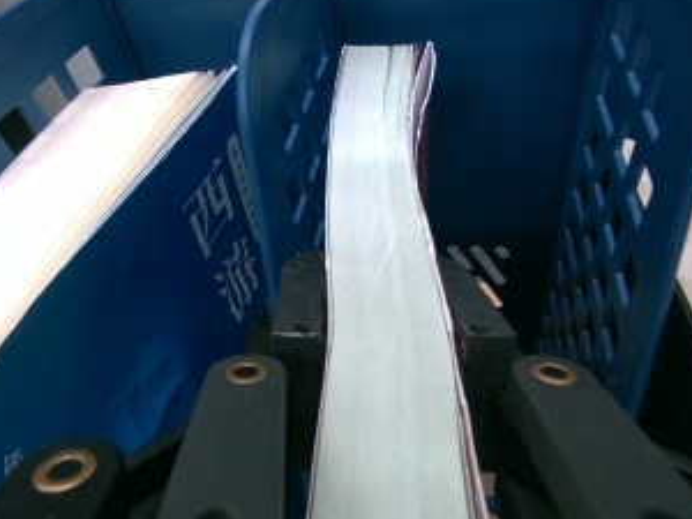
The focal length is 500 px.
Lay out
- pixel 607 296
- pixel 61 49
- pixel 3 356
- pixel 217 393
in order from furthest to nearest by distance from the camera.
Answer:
pixel 61 49 > pixel 607 296 > pixel 3 356 > pixel 217 393

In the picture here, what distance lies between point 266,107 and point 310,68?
0.113ft

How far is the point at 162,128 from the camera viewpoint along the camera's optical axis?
0.138 m

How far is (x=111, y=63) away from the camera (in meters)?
0.177

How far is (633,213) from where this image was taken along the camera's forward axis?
117 mm

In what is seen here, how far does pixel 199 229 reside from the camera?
15.0cm

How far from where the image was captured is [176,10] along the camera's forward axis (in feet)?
0.565

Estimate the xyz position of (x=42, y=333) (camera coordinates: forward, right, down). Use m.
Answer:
(0.098, -0.061, 0.015)

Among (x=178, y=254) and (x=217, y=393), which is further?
(x=178, y=254)

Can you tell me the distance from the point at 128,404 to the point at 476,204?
15.3cm

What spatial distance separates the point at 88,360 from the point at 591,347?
0.447 feet

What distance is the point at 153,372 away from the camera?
134 millimetres

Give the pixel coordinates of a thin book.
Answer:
(381,331)

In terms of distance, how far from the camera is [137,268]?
12.4cm

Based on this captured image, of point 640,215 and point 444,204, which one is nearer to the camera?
point 640,215

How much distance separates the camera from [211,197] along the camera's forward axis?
15.4 centimetres

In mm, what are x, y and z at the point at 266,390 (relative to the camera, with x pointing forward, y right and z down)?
(66, -11, 18)

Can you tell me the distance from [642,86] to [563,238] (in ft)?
0.277
